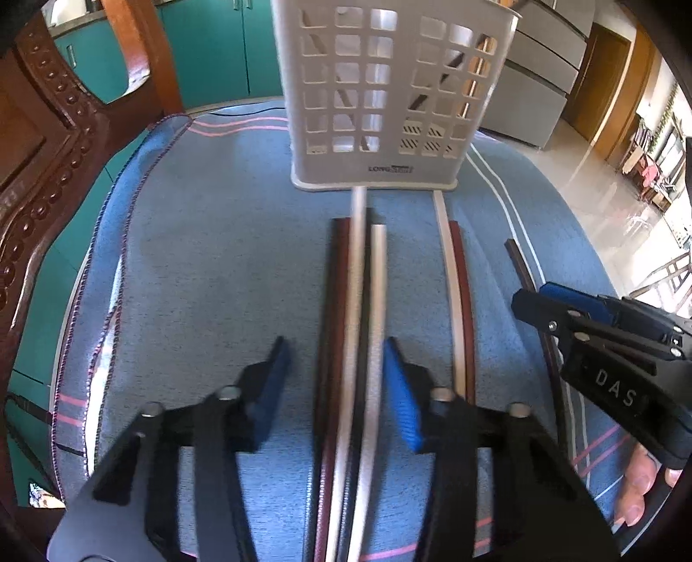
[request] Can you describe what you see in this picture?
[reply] Several dark and pale sticks lie on a blue cloth in front of a light plastic basket, with my gripper's jaws in the foreground, another gripper marked DAS at the right, and teal cabinets behind.
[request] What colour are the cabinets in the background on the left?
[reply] The cabinets are teal green.
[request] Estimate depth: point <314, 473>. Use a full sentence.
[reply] In this image, the depth of point <314, 473> is roughly 0.095 meters.
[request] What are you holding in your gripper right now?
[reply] Nothing, the jaws are open.
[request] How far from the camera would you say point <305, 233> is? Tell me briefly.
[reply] The range from the camera to point <305, 233> is 0.167 meters.
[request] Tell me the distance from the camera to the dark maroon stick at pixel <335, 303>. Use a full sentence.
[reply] The dark maroon stick at pixel <335, 303> sits 0.141 meters from the camera.
